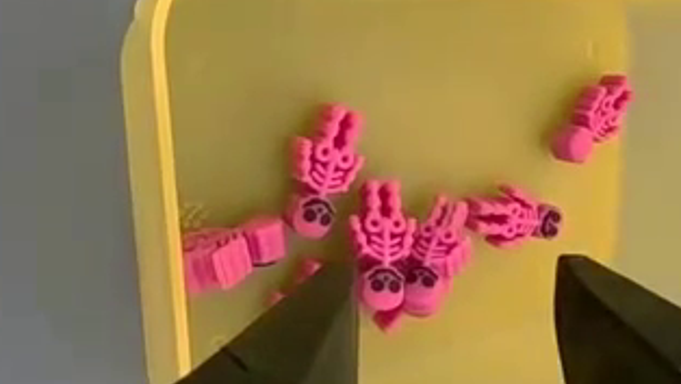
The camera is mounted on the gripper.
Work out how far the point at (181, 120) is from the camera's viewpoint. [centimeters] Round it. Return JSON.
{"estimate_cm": 17}
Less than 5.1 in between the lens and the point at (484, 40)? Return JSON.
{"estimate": false}
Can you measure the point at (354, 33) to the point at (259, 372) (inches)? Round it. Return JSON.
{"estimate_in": 5}
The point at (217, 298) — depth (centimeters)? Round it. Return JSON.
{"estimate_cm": 18}
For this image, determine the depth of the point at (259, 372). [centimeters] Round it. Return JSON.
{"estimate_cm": 7}
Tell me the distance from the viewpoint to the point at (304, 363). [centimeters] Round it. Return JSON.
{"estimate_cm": 7}
